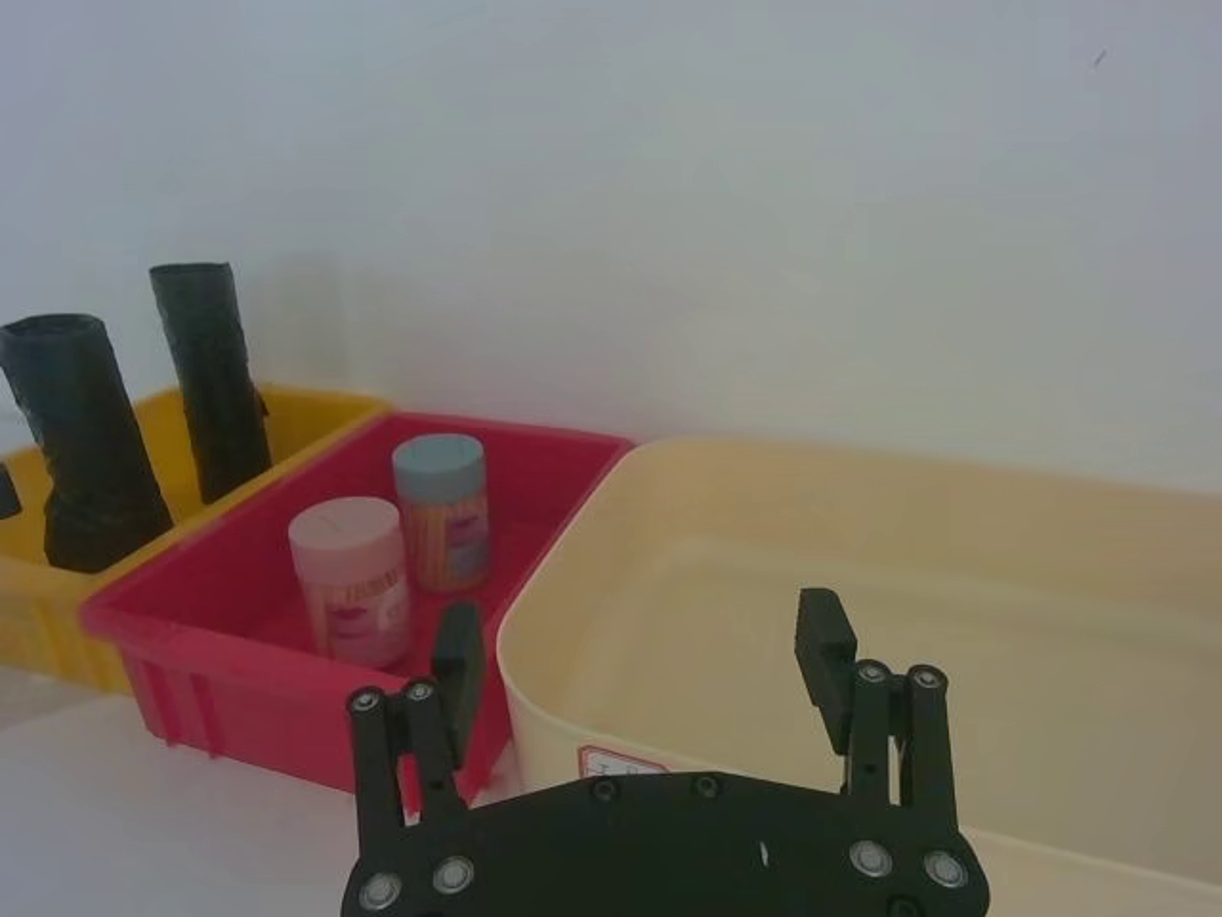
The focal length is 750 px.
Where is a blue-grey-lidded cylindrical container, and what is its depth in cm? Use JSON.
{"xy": [440, 467], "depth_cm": 39.5}
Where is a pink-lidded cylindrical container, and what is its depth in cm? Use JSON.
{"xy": [346, 539], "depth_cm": 32.8}
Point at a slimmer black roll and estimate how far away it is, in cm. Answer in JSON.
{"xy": [197, 297], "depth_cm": 43.5}
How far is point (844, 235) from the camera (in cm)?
39.3
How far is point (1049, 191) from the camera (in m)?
0.351
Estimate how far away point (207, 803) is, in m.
0.301
